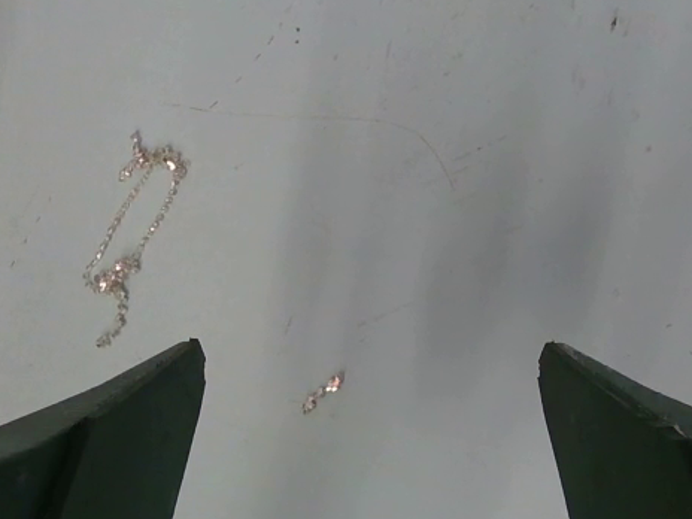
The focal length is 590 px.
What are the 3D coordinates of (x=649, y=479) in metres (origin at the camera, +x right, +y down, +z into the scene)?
(0.047, 0.034, 0.086)

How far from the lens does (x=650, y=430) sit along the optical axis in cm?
8.6

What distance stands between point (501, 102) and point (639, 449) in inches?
8.64

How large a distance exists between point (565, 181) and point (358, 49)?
124 millimetres

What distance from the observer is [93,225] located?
1.121ft

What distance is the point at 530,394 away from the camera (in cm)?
26.6

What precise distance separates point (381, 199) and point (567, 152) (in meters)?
0.091

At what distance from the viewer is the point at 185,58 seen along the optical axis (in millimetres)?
332

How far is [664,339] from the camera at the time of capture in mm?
252

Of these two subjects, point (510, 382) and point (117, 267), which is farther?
point (117, 267)

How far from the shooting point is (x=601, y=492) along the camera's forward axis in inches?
4.12

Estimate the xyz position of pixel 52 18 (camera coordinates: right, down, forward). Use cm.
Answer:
(-17.4, -14.3, 36.0)

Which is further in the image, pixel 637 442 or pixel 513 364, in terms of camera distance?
pixel 513 364

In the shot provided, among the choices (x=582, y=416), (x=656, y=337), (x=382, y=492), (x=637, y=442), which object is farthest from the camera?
(x=382, y=492)

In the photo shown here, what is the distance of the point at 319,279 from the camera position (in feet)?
0.982

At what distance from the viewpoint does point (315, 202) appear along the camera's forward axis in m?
0.303

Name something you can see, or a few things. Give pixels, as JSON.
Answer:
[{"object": "thin chain", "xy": [131, 233]}]

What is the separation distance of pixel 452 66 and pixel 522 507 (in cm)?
21.5
